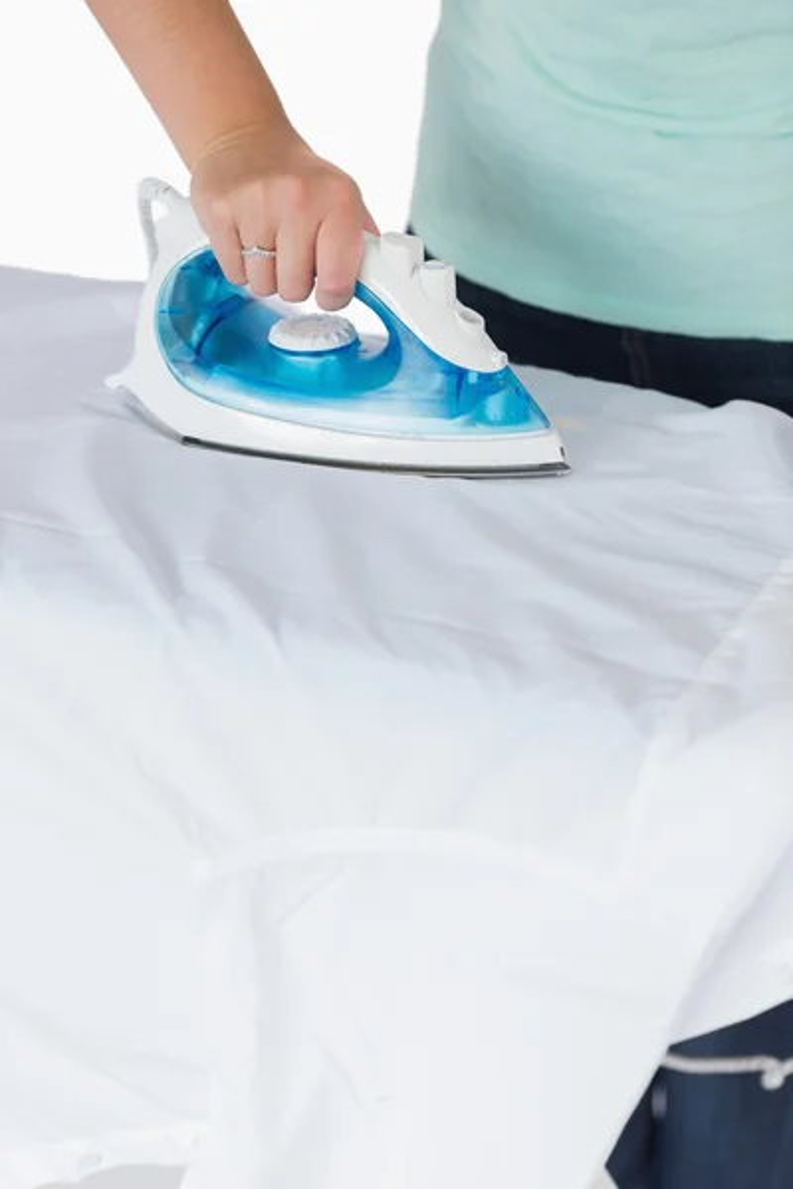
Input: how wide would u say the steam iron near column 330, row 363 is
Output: 13.9 centimetres
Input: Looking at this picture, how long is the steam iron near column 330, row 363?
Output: 26.0 centimetres
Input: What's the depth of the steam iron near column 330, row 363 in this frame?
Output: 156.8 centimetres
